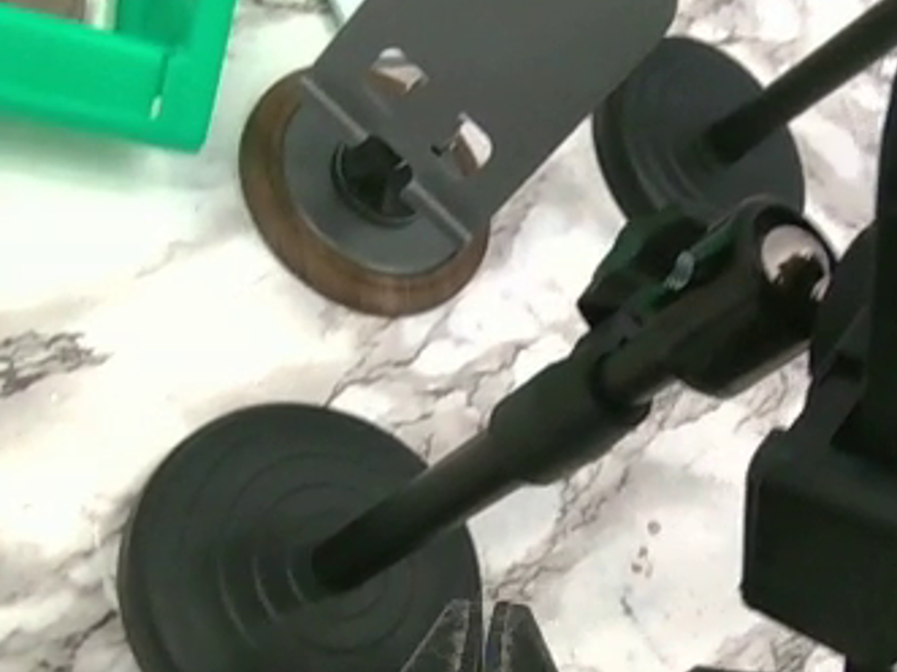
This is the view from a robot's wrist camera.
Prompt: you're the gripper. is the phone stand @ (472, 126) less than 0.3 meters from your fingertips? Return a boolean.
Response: true

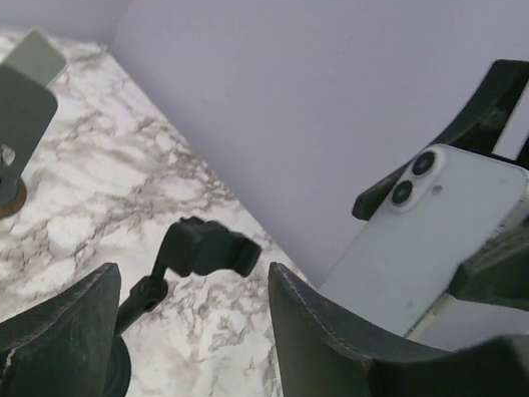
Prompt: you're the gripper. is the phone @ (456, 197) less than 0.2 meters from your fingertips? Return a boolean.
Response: true

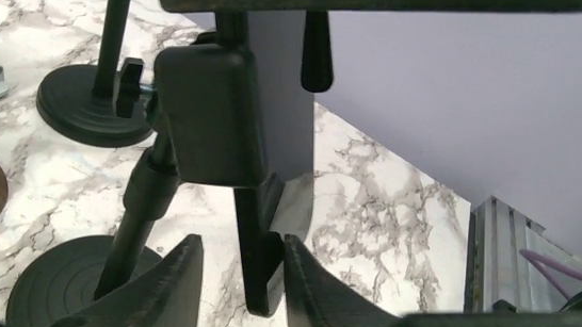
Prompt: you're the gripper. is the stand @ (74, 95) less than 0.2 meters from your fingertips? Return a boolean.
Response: false

